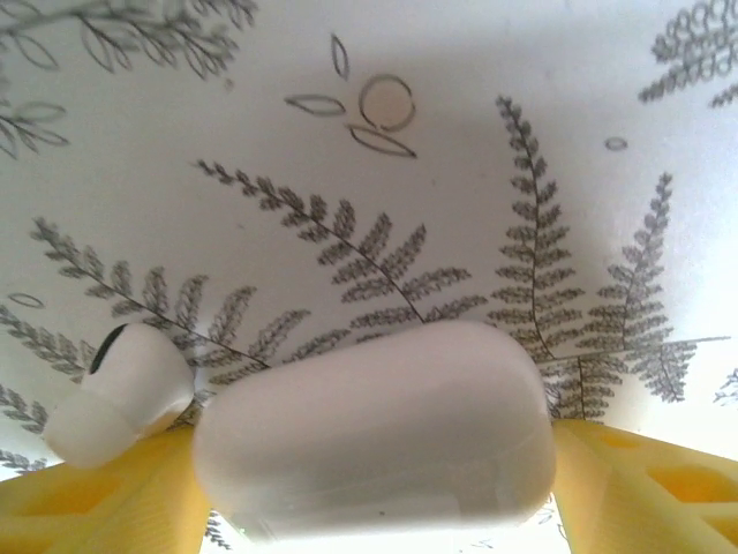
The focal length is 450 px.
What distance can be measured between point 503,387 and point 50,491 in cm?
6.7

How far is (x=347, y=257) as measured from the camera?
0.239ft

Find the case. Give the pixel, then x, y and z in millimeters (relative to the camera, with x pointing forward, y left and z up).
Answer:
(375, 428), at (66, 0, -22)

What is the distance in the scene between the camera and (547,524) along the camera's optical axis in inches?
4.33

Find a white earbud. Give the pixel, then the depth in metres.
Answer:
(117, 394), 0.074 metres

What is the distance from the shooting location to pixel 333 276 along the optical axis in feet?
0.24

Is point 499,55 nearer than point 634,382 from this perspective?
Yes

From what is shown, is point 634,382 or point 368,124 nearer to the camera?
point 368,124

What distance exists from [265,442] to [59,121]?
0.179 feet

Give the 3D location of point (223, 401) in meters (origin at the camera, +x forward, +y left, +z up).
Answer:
(0.076, 0.026, -0.021)

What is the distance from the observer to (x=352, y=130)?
2.48 inches

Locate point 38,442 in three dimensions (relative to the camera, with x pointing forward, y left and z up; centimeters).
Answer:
(9.2, 6.9, -3.4)

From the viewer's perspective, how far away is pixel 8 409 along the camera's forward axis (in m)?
0.09

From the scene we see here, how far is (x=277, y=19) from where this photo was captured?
0.06m

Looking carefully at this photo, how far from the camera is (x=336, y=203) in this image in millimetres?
68

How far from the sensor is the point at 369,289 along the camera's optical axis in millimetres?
76

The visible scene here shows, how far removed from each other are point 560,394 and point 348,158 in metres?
0.06
